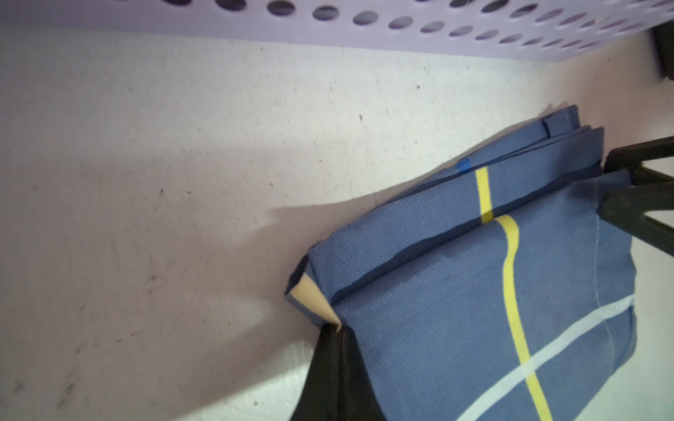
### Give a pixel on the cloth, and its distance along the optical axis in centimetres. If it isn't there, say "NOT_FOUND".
<474, 292>, 12.1cm

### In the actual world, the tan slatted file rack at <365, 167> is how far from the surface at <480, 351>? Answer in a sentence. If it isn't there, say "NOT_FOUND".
NOT_FOUND

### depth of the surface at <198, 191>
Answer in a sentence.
That's 8.9cm.

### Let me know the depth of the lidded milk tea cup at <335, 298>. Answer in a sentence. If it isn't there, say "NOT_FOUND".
NOT_FOUND

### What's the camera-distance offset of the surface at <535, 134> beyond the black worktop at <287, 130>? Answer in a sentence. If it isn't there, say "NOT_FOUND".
NOT_FOUND

